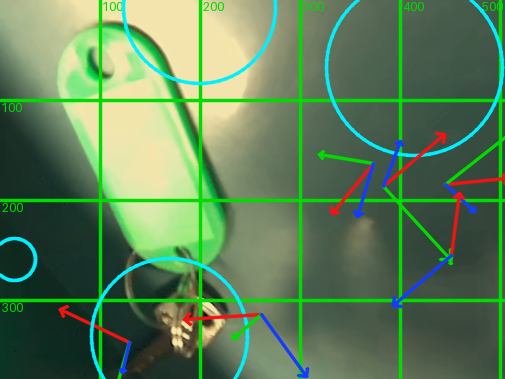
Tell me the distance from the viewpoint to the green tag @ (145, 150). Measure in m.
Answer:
about 0.116 m
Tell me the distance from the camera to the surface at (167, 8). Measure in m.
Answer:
about 0.101 m
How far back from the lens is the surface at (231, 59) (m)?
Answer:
about 0.105 m
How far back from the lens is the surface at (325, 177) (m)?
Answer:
about 0.117 m
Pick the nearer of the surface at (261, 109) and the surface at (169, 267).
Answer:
the surface at (261, 109)
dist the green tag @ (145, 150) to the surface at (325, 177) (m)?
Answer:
about 0.040 m
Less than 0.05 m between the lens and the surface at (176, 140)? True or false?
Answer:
false
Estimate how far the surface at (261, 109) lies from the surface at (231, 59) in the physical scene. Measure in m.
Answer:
about 0.012 m
